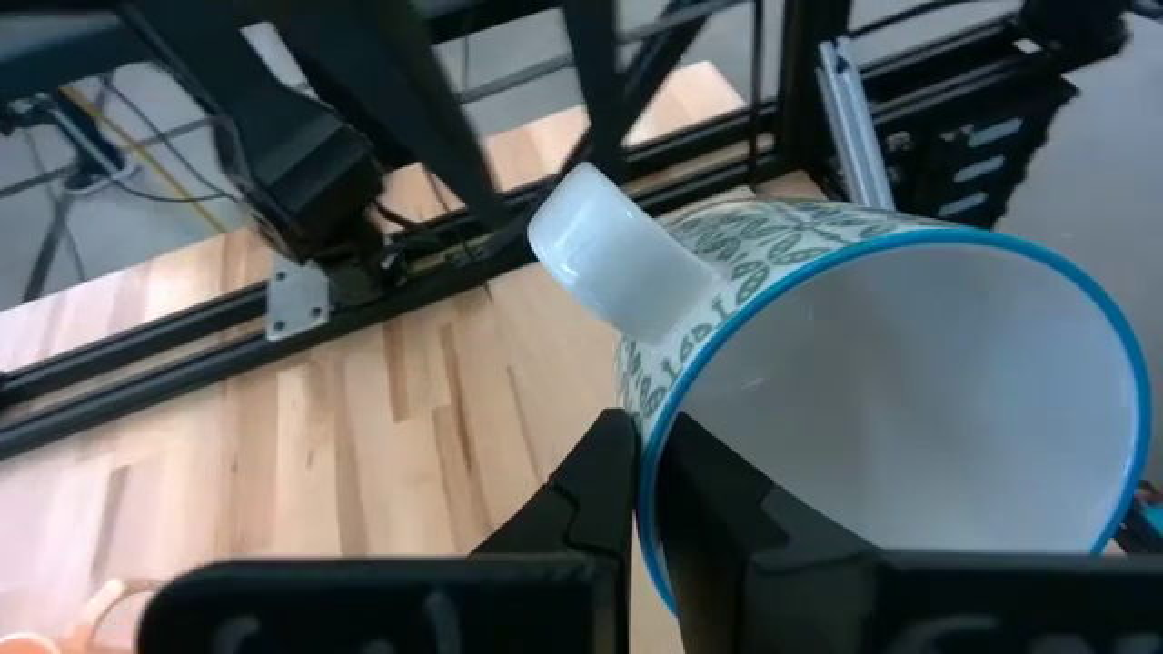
Need to know the nearer one: the white handle at (607, 251) or the orange mug at (99, 607).

white handle

Judging by the image, how wide do you think the white handle at (607, 251) is? Give it in centimetres. Leave out the unit.

1.9

Along its longest axis, how long is the white handle at (607, 251)? Give it in centimetres. Leave out the unit.

3.2

